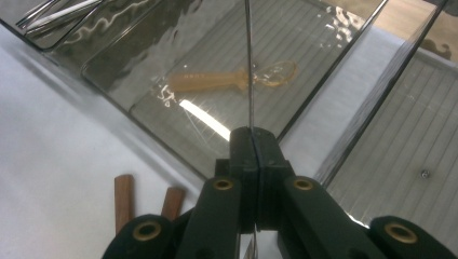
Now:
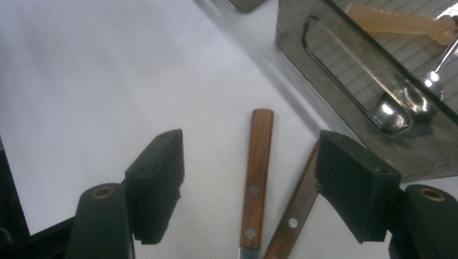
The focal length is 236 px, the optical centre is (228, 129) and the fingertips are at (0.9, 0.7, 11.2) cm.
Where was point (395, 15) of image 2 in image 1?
[202, 76]
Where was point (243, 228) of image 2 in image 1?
out of view
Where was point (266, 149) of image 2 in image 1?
[127, 209]
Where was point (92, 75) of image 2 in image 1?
out of view
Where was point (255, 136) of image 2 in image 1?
[118, 200]
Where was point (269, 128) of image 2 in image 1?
[128, 191]
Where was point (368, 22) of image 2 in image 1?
[188, 83]
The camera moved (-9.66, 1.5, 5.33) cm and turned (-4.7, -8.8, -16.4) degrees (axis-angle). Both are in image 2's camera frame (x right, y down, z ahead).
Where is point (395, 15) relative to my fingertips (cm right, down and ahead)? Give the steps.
Match in image 1: (202, 76)
Lens distortion: small
Without the rotation = (202, 76) rotated by (4.7, 8.8, 16.4) degrees = (257, 55)
Parallax in x = 257 − 395 = -138 px
Pixels from centre = 257 − 228 = 29 px
Depth = (focal length × move right − pixels from centre × move ahead) ÷ parallax = (236 × (-9.66) − 29 × 5.33) ÷ (-138) = (-2279.76 − 154.57) ÷ (-138) = -2434.33 ÷ (-138) = 17.6 cm
Right of the camera ≈ 12.6 cm
Down from the camera ≈ -8.7 cm
Offset = (right, down, depth) − fingertips = (12.6, -8.7, 17.6) − (0.9, 0.7, 11.2) = (11.7, -9.4, 6.4) cm
Between the fingers? no
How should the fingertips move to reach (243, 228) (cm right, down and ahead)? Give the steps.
Match in image 1: out of view, so can't triangulate
Depth ≈ 15.3 cm
Right of the camera = (x − centre x) × depth ÷ focal length = (243 − 228) × 15.3 ÷ 236 = 1.0 cm
Down from the camera = (y − centre y) × depth ÷ focal length = (228 − 129) × 15.3 ÷ 236 = 6.4 cm
Offset = (right, down, depth) − fingertips = (1.0, 6.4, 15.3) − (0.9, 0.7, 11.2) = (0.1, 5.7, 4.1) cm
Between the fingers? no
